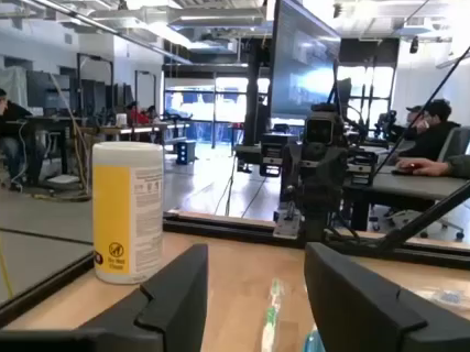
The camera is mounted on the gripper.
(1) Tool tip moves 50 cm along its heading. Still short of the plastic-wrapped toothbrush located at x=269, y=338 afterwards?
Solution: No.
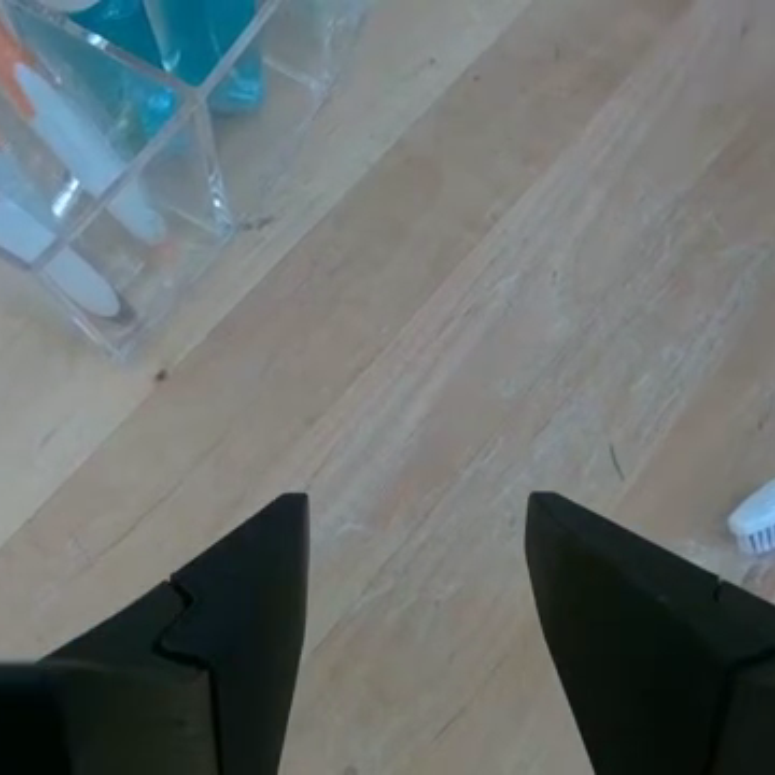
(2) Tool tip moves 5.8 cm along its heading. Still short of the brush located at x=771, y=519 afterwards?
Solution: Yes.
